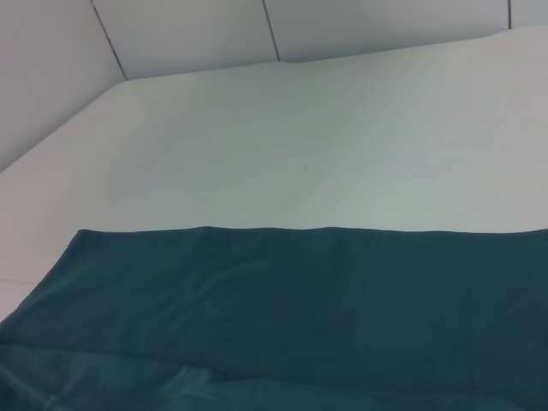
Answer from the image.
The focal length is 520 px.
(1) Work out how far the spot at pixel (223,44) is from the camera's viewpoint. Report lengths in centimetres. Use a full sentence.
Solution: The distance between the lens and the spot at pixel (223,44) is 94.0 centimetres.
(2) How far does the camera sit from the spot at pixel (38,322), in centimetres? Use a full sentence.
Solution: The spot at pixel (38,322) sits 50.9 centimetres from the camera.
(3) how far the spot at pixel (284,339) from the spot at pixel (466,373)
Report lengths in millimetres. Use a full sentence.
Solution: Measured point to point, the spot at pixel (284,339) and the spot at pixel (466,373) are 133 millimetres apart.
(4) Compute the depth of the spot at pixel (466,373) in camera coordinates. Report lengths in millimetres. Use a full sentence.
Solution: The range from the camera to the spot at pixel (466,373) is 337 millimetres.
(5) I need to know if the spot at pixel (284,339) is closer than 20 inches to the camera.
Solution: yes
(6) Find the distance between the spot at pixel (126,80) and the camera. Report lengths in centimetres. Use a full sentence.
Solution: The distance from the camera to the spot at pixel (126,80) is 113.0 centimetres.
